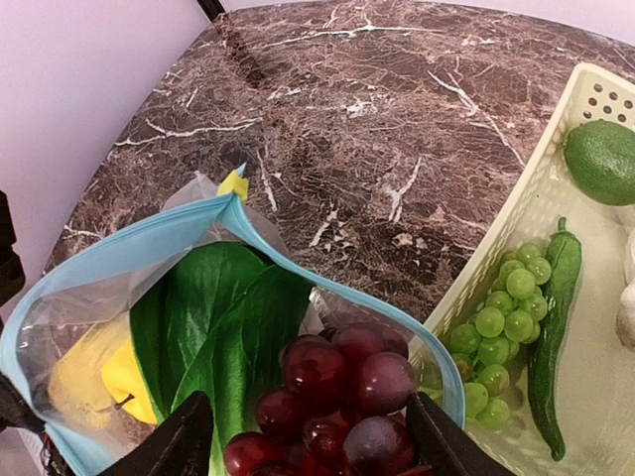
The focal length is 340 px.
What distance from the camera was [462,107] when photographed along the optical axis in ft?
0.98

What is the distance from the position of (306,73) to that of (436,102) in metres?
0.17

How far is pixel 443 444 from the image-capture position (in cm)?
6.7

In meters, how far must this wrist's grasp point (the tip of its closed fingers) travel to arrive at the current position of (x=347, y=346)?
0.02

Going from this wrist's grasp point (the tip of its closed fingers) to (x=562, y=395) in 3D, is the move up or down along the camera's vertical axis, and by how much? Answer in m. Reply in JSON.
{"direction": "down", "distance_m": 0.058}

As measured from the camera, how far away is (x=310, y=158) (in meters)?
0.33

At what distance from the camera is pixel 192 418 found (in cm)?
8.1

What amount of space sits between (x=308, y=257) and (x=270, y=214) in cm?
6.2

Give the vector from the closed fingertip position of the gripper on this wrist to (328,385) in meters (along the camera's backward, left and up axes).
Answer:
(-0.002, -0.006, 0.008)

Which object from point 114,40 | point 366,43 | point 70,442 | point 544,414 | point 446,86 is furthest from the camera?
point 114,40

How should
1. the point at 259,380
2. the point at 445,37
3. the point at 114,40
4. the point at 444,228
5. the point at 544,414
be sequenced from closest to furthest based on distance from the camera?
the point at 259,380 < the point at 544,414 < the point at 444,228 < the point at 445,37 < the point at 114,40

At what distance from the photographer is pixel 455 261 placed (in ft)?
0.81

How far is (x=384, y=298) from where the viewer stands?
0.834 ft

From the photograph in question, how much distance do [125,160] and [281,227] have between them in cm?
31.1

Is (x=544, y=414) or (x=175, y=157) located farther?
(x=175, y=157)

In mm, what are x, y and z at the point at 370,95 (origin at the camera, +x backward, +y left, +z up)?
(-343, -67, 155)

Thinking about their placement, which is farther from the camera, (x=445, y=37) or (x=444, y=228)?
(x=445, y=37)

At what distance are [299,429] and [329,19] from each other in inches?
20.35

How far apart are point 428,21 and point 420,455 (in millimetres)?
472

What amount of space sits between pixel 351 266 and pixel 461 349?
0.384 feet

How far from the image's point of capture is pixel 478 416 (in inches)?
5.89

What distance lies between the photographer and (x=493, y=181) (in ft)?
0.85

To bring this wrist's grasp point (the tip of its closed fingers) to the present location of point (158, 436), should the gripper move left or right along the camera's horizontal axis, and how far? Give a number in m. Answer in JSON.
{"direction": "left", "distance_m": 0.036}

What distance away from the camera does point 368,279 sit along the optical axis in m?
0.26

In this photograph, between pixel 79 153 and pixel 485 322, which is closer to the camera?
pixel 485 322

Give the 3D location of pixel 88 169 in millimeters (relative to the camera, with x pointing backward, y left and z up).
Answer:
(-491, 376, 119)

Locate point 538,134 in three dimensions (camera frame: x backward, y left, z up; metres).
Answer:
(-0.261, -0.218, 0.099)
